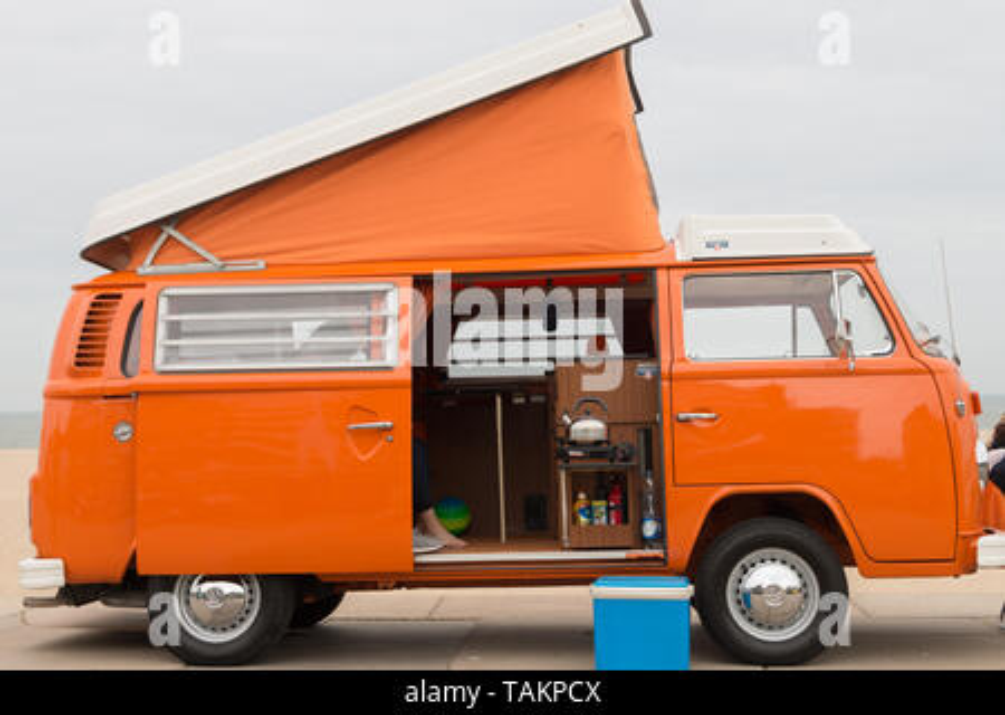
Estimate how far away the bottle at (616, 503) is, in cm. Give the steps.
Edges: (616, 482), (616, 525)
Physical size: about 27.7 cm
Size in the image = 525 - 482 = 43 px
Focal length: about 1230 px
Depth = focal length * physical size / size in the image = 1230 * 27.7 / 43 = 792.3 cm
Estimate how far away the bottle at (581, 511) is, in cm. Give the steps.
Edges: (582, 491), (582, 526)
Physical size: about 22.9 cm
Size in the image = 526 - 491 = 35 px
Depth = focal length * physical size / size in the image = 1230 * 22.9 / 35 = 804.8 cm
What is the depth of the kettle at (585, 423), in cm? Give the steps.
Edges: (585, 396), (585, 445)
Physical size: about 31.1 cm
Size in the image = 445 - 396 = 49 px
Depth = focal length * physical size / size in the image = 1230 * 31.1 / 49 = 780.7 cm
